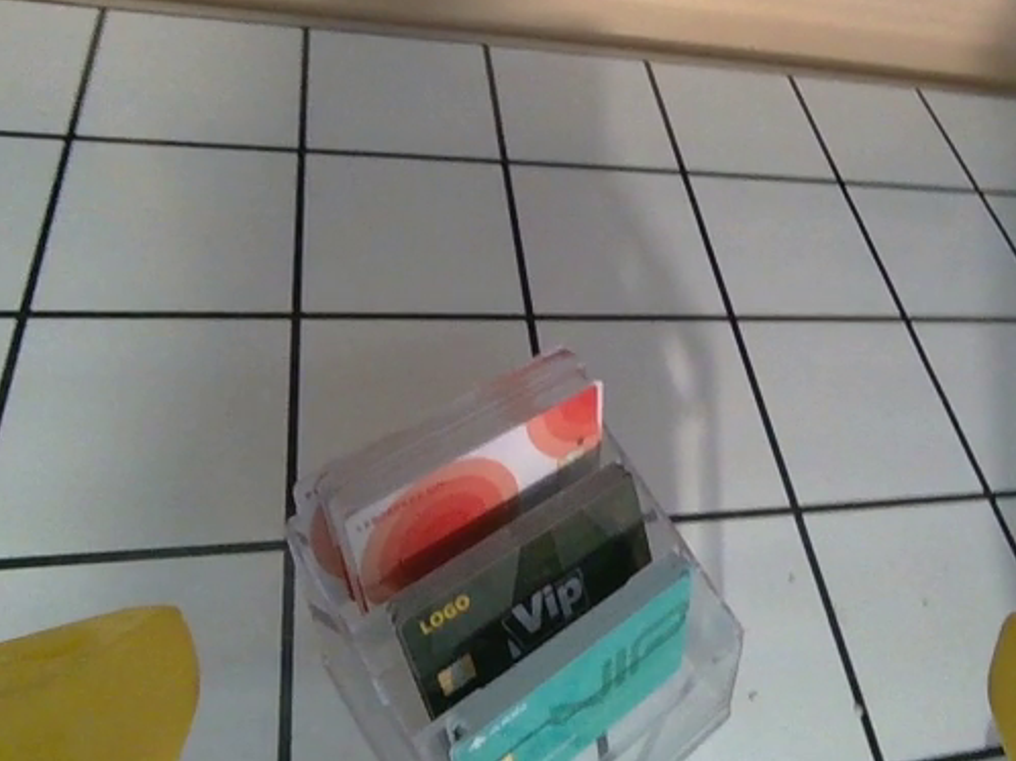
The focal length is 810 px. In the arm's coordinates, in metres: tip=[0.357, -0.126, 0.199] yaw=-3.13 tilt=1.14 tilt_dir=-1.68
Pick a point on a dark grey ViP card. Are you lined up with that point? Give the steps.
Dark grey ViP card: pixel (576, 547)
Going straight down, the gripper lands: below the image
Offset right in the image: about 0.031 m
Offset up in the image: about 0.075 m
Image right, in the arm's axes = (cos(yaw), sin(yaw)) = (cos(-3.13), sin(-3.13)) = (-1.000, -0.012)
Image up, in the arm's axes = (-sin(yaw), cos(yaw)) = (0.012, -1.000)
Move = offset right * image right + offset up * image up = 0.031 * (-1.000, -0.012) + 0.075 * (0.012, -1.000) = (-0.030, -0.075) m
Target = tip + move = (0.357, -0.126) + (-0.030, -0.075) = (0.327, -0.201) m
Length of the move = sqrt((-0.030)^2 + (-0.075)^2) = 0.081 m
Lined up (within 0.02 m)? 0.081 >= 0.02, so no
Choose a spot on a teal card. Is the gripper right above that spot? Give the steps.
Teal card: pixel (513, 751)
Going straight down, the gripper lands: below the image
Offset right in the image: about 0.017 m
Offset up in the image: about 0.020 m
Image right, in the arm's axes = (cos(yaw), sin(yaw)) = (cos(-3.13), sin(-3.13)) = (-1.000, -0.012)
Image up, in the arm's axes = (-sin(yaw), cos(yaw)) = (0.012, -1.000)
Move = offset right * image right + offset up * image up = 0.017 * (-1.000, -0.012) + 0.020 * (0.012, -1.000) = (-0.017, -0.020) m
Target = tip + move = (0.357, -0.126) + (-0.017, -0.020) = (0.340, -0.146) m
Length of the move = sqrt((-0.017)^2 + (-0.020)^2) = 0.026 m
Lined up (within 0.02 m)? 0.026 >= 0.02, so no
